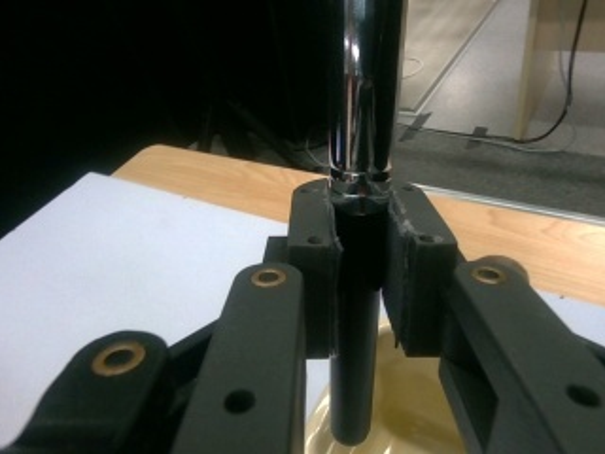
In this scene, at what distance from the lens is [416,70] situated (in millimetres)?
2019

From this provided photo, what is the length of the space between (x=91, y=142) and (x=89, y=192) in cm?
60.2

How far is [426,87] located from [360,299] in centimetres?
198.3

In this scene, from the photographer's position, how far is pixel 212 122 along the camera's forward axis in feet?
4.972

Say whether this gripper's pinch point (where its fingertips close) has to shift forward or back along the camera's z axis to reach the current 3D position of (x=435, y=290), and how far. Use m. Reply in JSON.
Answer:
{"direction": "back", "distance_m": 0.032}

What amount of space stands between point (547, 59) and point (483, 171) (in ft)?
1.526

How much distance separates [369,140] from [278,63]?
140.6 cm

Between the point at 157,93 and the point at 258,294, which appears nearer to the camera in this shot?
the point at 258,294

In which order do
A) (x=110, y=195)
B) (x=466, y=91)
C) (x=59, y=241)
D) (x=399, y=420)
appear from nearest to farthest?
(x=399, y=420)
(x=59, y=241)
(x=110, y=195)
(x=466, y=91)

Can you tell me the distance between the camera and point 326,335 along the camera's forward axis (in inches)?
3.28

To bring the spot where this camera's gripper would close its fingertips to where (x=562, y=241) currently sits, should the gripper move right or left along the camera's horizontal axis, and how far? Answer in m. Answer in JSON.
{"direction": "right", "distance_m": 0.214}

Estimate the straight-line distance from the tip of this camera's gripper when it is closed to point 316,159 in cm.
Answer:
149.7

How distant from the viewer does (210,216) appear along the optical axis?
0.461m

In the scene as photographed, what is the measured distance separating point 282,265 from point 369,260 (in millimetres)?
28

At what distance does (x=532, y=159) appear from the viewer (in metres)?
1.384

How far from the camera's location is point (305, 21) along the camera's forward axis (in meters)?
1.337

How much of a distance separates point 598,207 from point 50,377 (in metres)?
1.380

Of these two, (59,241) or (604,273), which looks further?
(59,241)

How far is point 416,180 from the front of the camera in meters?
1.463

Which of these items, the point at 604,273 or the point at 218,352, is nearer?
the point at 218,352

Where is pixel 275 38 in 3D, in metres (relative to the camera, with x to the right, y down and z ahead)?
(-0.087, -0.608, 1.329)

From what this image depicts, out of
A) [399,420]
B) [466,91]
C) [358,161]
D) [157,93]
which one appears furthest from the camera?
[466,91]

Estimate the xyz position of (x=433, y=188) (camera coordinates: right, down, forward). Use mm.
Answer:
(461, -136, 1416)

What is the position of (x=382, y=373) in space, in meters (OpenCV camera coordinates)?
(0.044, 0.080, 0.222)

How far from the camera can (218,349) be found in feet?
0.189

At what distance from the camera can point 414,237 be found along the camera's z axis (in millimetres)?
79

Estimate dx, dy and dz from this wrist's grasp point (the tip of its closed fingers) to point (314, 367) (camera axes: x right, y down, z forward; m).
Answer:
(-0.006, 0.097, 0.189)
